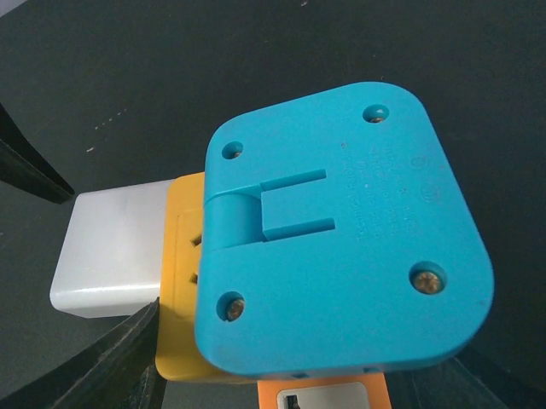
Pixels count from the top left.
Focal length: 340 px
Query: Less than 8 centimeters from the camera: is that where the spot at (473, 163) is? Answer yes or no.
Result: No
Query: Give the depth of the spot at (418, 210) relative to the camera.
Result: 6.1 centimeters
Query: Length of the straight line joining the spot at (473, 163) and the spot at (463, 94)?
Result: 4.9 centimeters
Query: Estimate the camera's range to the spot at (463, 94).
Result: 19.8 centimeters
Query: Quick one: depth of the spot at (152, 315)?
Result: 8.3 centimeters
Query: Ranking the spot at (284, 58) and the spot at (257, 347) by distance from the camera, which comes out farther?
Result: The spot at (284, 58)
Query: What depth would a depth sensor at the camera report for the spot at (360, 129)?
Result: 7.3 centimeters
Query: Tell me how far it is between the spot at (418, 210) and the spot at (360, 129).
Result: 2.2 centimeters
